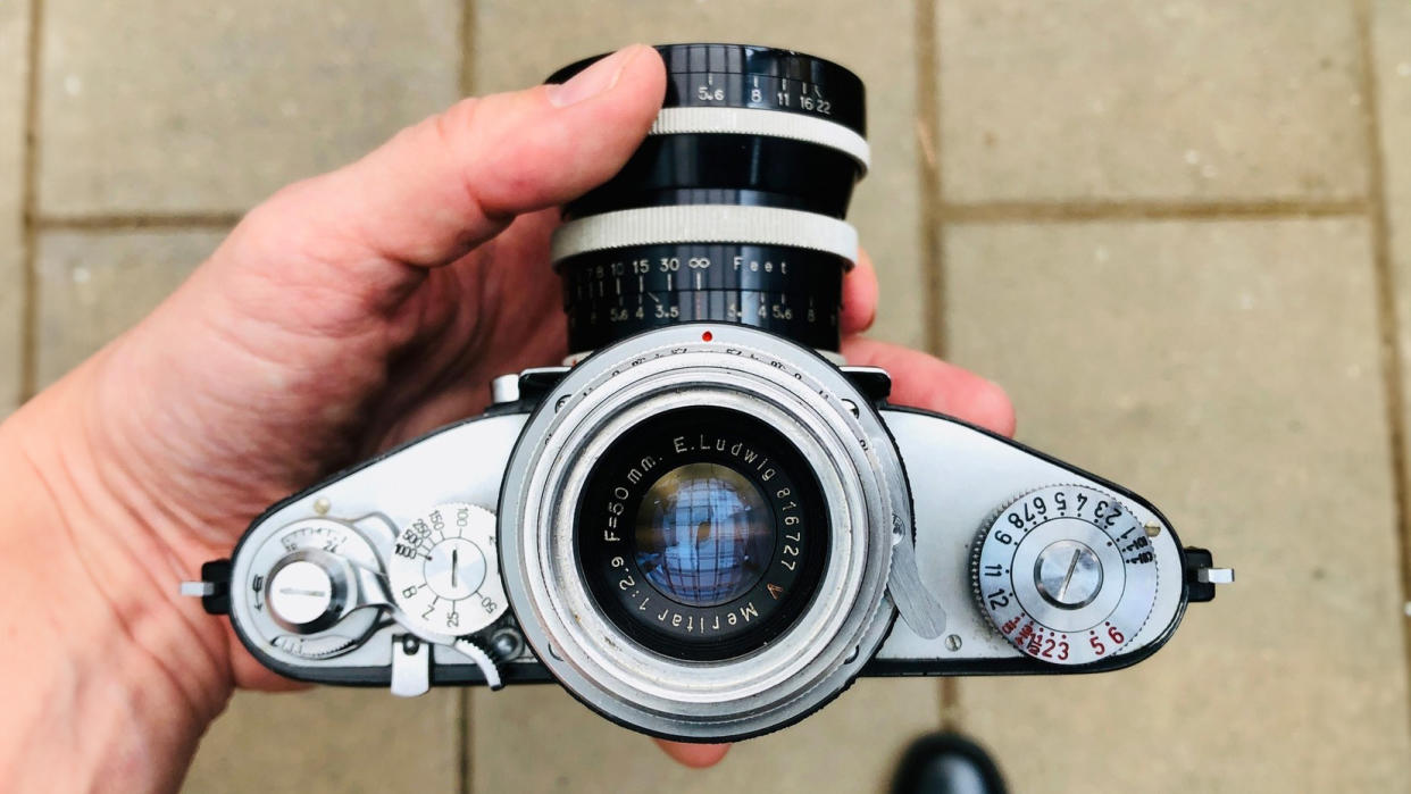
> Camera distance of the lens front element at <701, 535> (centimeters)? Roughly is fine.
About 19 cm from the camera.
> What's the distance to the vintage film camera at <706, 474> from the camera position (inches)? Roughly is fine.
8 in, roughly.
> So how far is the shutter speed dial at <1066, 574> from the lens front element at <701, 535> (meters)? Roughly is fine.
I get 0.05 m.
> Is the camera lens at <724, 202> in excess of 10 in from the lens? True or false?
False.
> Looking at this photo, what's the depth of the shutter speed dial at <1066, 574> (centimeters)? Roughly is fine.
It's about 20 cm away.
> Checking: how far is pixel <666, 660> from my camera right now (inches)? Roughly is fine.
Roughly 7 in.
